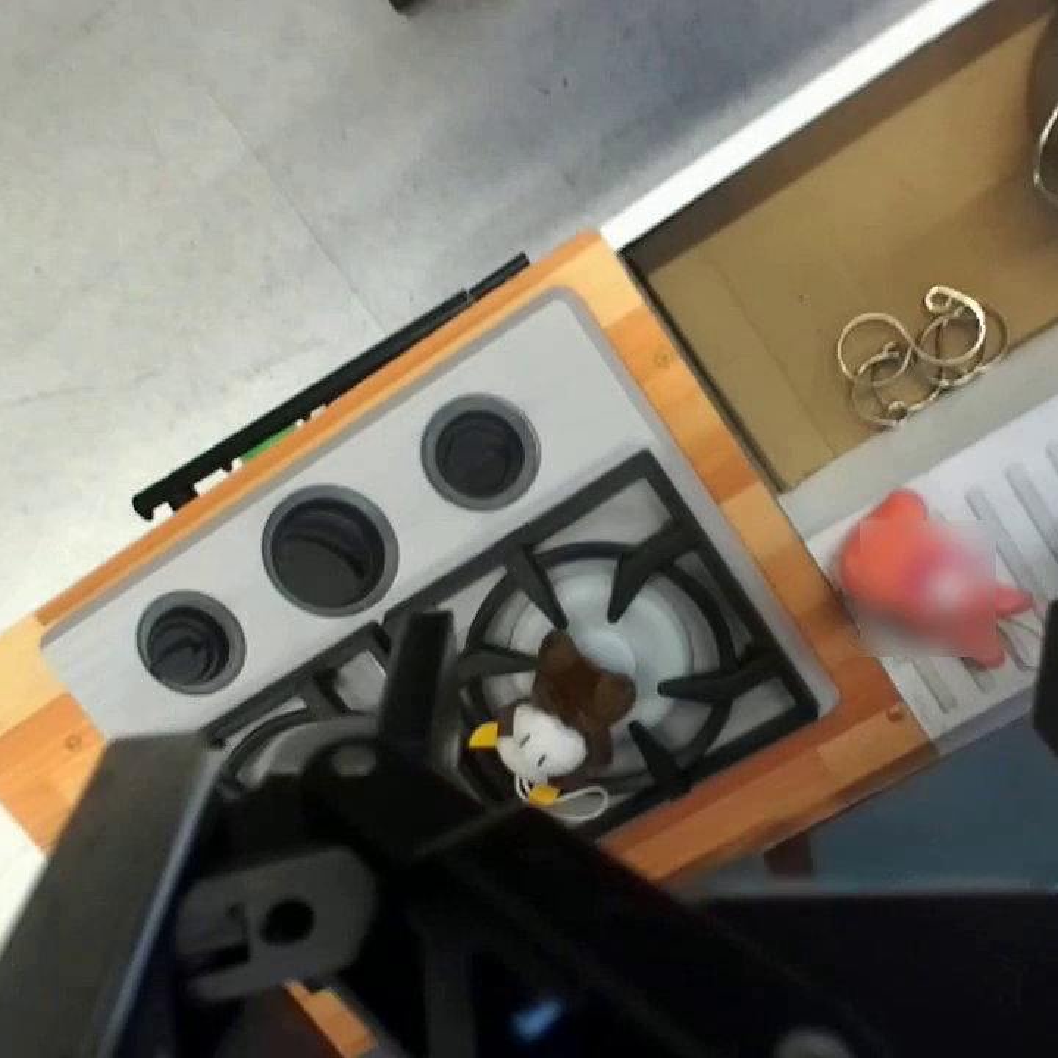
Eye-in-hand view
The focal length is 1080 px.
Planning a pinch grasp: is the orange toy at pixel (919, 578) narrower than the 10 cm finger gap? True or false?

True.

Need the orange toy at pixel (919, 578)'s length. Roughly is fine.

8 cm.

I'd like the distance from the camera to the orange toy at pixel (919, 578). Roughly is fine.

43 cm.

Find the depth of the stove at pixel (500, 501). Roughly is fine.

44 cm.

